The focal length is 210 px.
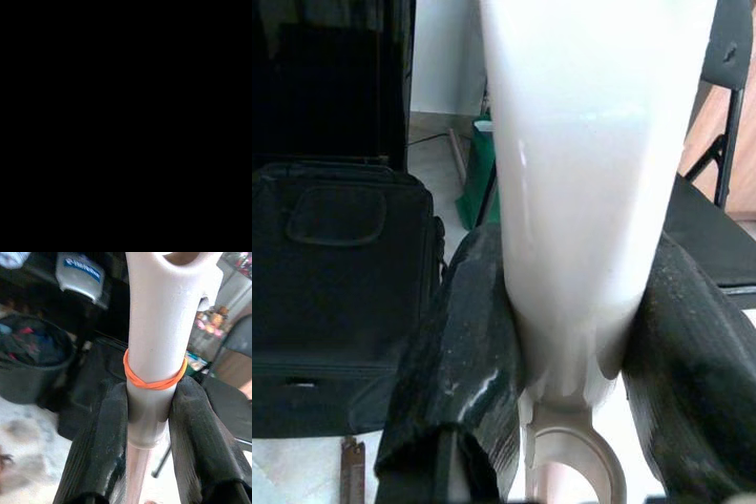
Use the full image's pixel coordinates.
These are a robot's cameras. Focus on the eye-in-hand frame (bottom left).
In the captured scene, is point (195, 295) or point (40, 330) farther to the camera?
point (40, 330)

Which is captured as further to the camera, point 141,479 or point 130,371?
point 141,479

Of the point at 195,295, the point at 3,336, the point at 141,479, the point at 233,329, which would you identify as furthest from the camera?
the point at 233,329

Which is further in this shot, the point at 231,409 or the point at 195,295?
the point at 231,409

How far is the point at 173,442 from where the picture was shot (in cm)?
8.2

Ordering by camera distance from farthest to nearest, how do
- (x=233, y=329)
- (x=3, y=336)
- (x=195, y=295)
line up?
(x=233, y=329) > (x=3, y=336) > (x=195, y=295)

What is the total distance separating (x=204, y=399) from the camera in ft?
0.251

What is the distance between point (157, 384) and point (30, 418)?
93.5 centimetres

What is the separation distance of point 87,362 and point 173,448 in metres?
0.865

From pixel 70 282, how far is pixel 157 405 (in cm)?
79.9

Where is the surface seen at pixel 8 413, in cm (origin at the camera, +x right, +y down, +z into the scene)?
(-47.9, 14.4, 87.1)

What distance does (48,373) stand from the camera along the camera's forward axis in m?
0.803

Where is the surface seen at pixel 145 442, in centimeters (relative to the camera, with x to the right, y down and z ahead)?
(0.9, 3.2, 10.5)

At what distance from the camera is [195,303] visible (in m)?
0.063

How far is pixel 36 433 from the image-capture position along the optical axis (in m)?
0.870

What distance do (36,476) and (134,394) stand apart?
0.846 metres

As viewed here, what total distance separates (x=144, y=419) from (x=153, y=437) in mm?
15

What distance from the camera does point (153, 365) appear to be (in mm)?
72

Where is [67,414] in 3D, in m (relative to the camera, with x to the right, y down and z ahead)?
(-0.229, 0.143, 0.836)

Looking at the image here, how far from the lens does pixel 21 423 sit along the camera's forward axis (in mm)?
870

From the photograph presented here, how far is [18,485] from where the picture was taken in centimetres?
73.6

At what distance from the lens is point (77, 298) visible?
2.686 feet
